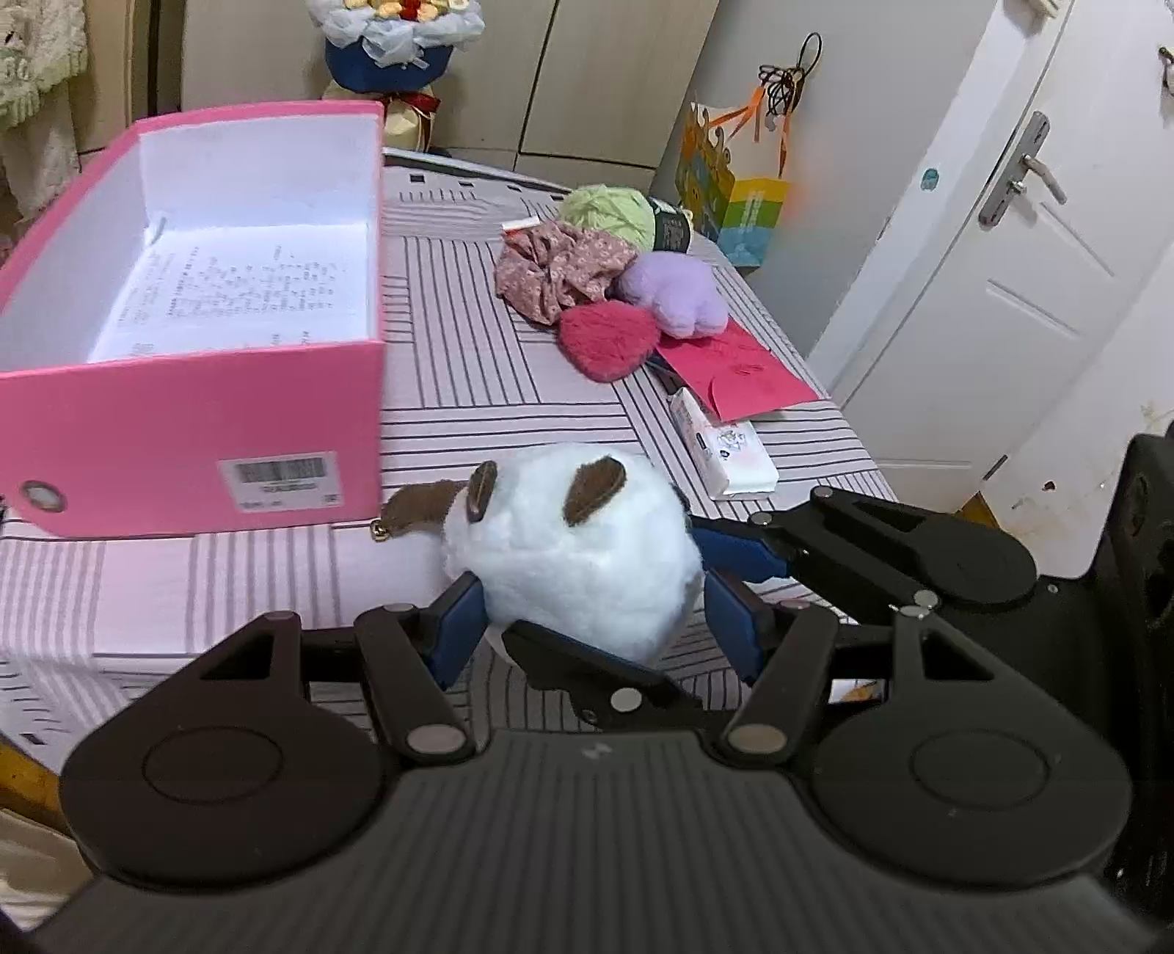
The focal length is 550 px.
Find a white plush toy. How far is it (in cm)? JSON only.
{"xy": [580, 558], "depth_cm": 14.4}
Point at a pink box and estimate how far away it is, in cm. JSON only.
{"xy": [183, 412], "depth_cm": 15.7}
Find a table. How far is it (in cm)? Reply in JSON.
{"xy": [513, 412], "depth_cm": 32.9}
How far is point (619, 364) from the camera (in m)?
0.359
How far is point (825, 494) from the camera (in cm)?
18.4
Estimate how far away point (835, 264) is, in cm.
76.3
